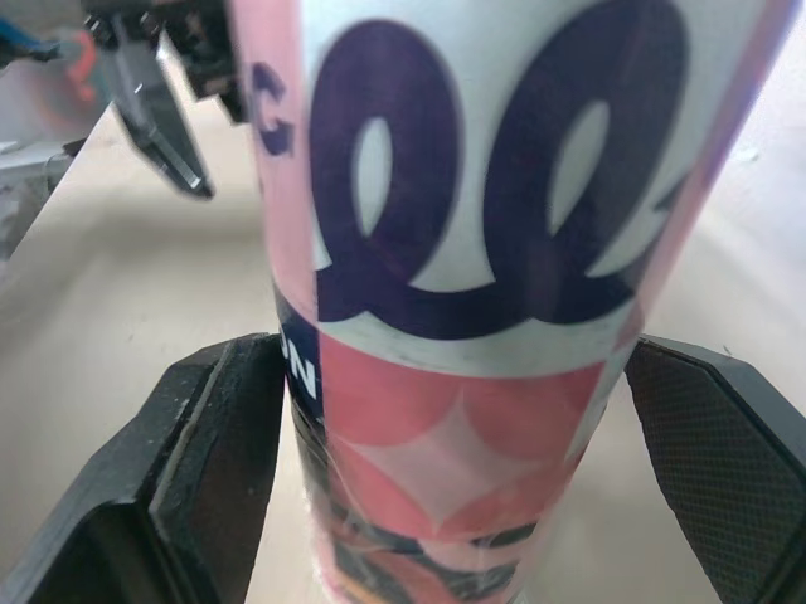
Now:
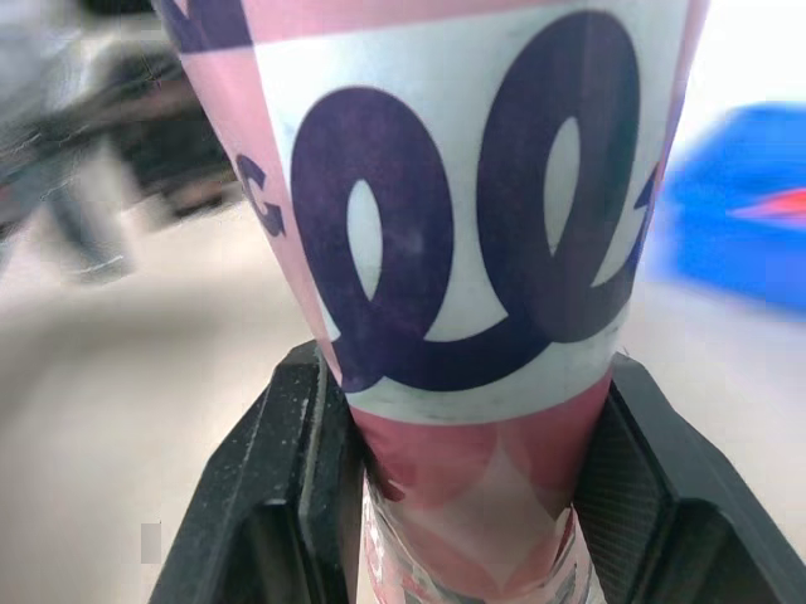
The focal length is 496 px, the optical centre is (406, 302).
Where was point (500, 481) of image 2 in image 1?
moved
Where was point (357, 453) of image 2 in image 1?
on the gripper
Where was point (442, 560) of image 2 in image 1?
moved
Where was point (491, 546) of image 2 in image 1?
moved
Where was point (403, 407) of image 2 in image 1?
moved
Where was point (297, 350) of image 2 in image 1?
on the gripper
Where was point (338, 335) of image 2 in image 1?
on the gripper
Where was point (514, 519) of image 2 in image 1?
moved
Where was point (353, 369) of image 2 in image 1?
on the gripper
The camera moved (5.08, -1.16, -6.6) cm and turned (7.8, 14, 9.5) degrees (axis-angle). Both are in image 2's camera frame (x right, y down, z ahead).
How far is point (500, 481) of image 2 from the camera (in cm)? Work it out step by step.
Match in image 1: it moved, so can't triangulate
Depth ≈ 6.1 cm
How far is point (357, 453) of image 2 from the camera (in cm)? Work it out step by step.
Match in image 1: it moves with the camera, so can't triangulate
Depth ≈ 6.6 cm
